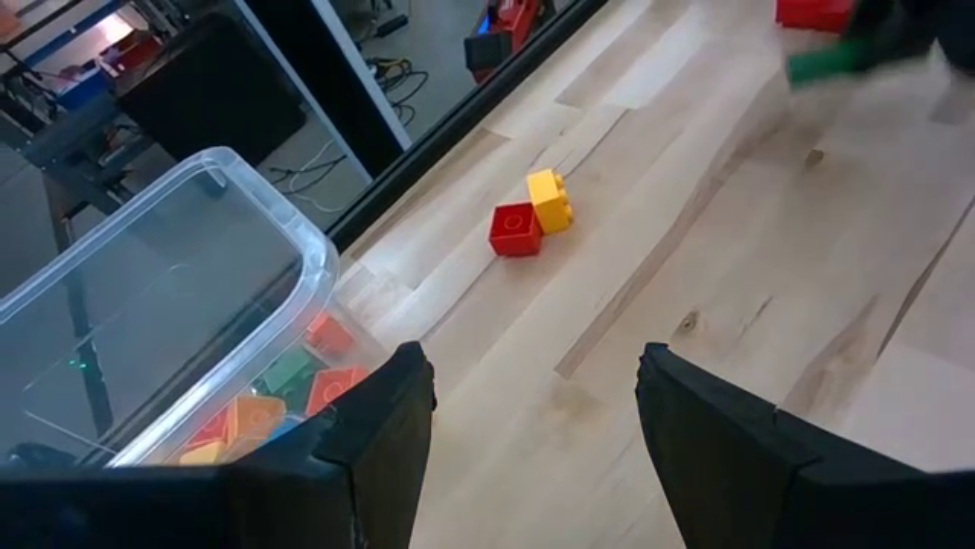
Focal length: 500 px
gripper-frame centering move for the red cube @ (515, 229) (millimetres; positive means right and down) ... [+6, +30]
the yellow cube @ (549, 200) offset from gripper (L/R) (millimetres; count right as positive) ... +28
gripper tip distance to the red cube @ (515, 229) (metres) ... 0.244
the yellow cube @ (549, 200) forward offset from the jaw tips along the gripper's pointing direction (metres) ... 0.238
